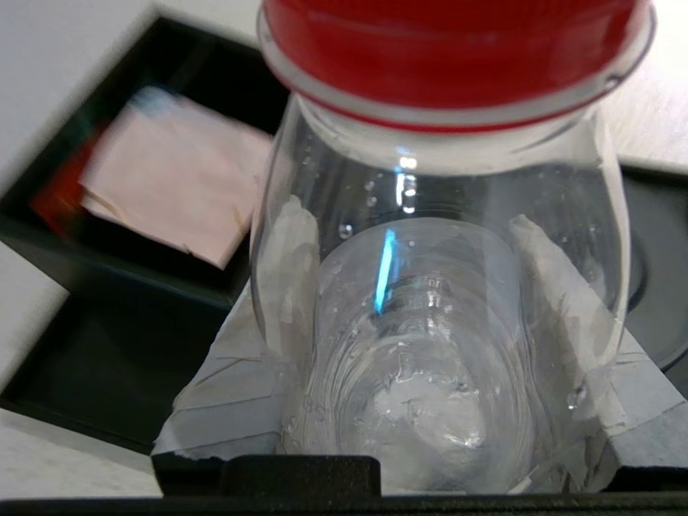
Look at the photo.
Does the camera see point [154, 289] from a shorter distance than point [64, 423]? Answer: Yes.
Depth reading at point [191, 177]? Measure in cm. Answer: 20.7 cm.
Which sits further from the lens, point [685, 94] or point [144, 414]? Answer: Point [685, 94].
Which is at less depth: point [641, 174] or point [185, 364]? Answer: Point [185, 364].
